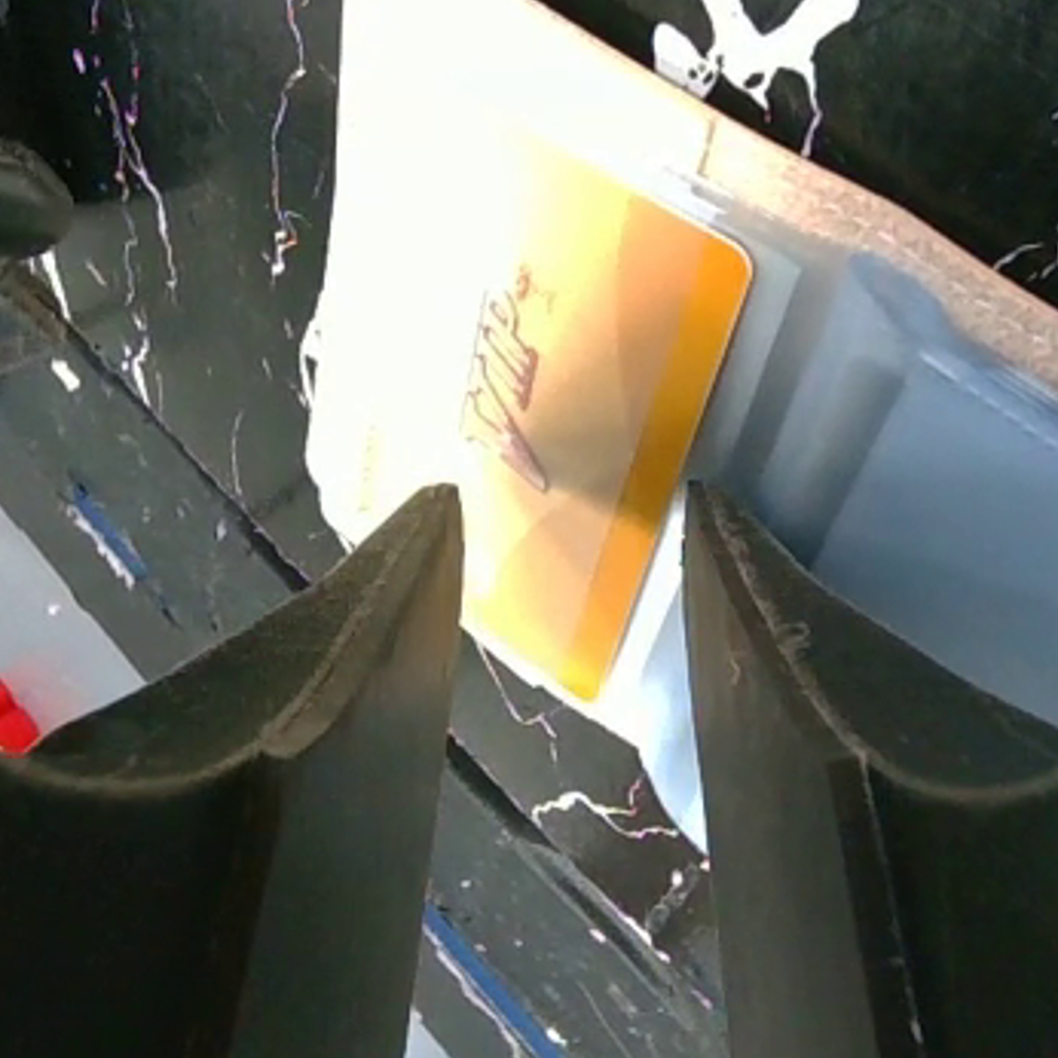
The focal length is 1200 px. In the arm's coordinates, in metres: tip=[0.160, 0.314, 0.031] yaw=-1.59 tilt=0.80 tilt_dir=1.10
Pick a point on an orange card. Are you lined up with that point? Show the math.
Orange card: at (582, 389)
Where the gripper would land if lowered straight down: (616, 483)
Offset right in the picture ≈ -0.006 m
Offset up in the picture ≈ 0.012 m
Picture right, in the arm's axes = (cos(yaw), sin(yaw)) = (cos(-1.59), sin(-1.59)) = (-0.019, -1.000)
Picture up, in the arm's axes = (-sin(yaw), cos(yaw)) = (1.000, -0.019)
Move = offset right * picture right + offset up * picture up = -0.006 * (-0.019, -1.000) + 0.012 * (1.000, -0.019) = (0.012, 0.006) m
Target = tip + move = (0.160, 0.314) + (0.012, 0.006) = (0.172, 0.320) m
Length of the move = sqrt(0.012^2 + 0.006^2) = 0.013 m
Lined up (within 0.02 m)? 0.013 < 0.02, so yes
